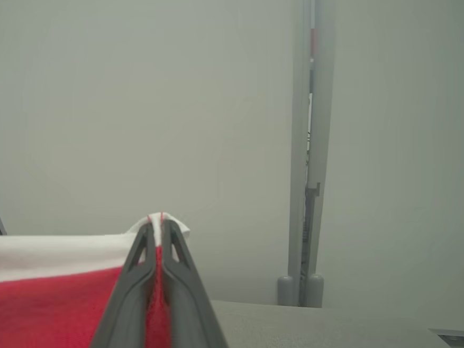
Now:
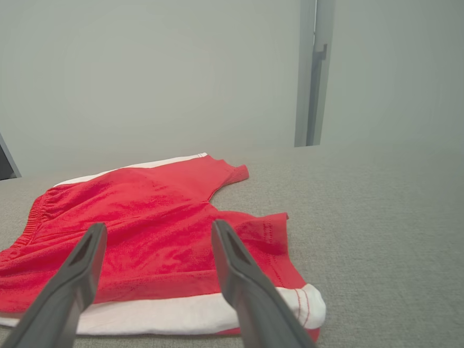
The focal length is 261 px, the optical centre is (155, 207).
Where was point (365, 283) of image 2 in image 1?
out of view
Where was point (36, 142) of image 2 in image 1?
[32, 230]
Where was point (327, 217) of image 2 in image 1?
out of view
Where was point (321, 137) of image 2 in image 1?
[316, 266]
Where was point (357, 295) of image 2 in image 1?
out of view
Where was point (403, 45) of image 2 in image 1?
[405, 191]
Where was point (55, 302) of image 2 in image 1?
on the gripper
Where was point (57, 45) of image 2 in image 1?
[55, 154]
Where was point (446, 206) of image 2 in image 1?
out of view
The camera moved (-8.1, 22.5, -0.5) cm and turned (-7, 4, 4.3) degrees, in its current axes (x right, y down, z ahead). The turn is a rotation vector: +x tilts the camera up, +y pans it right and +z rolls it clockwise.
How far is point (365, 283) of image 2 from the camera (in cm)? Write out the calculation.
In image 1: out of view, so can't triangulate
Depth by eye: about 19.5 cm
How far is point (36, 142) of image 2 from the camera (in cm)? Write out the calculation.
In image 1: (32, 230)
Lens distortion: small
With the camera's turn undone = (32, 230) rotated by (7, -4, -4.3) degrees = (11, 208)
Shift in y = 208 - 142 = 66 px
Pixels from centre = 208 - 207 = 1 px
Depth = (focal length * move down - pixels from centre * move ahead) / shift = (261 * 22.5 - 1 * (-0.5)) / 66 = (5872.5 - (-0.5)) / 66 = 5873 / 66 = 89.0 cm
